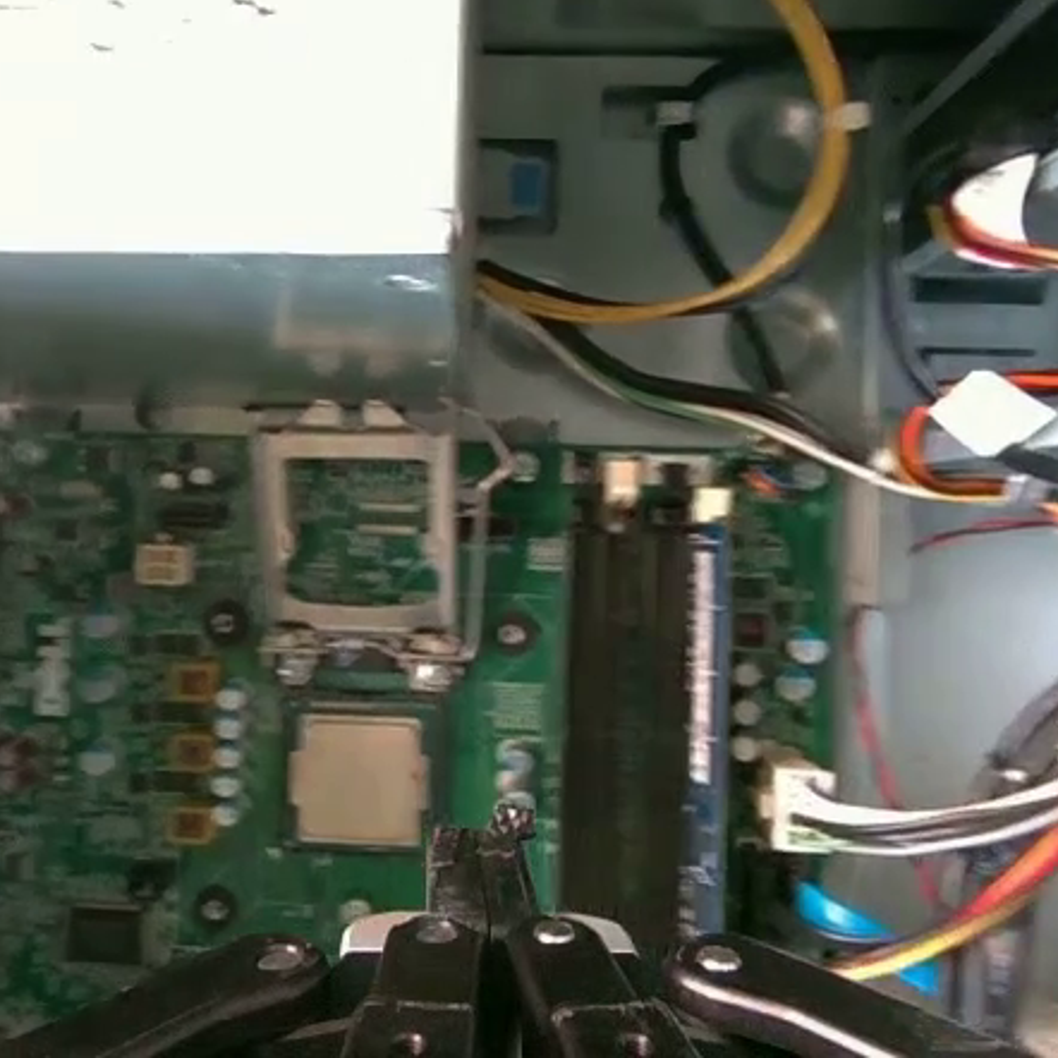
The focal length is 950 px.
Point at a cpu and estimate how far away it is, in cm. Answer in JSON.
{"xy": [362, 774], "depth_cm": 24.0}
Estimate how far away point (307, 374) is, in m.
0.200
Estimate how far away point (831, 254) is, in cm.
25.2
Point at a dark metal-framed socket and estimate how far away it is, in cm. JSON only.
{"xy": [357, 537], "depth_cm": 24.9}
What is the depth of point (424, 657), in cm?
24.2
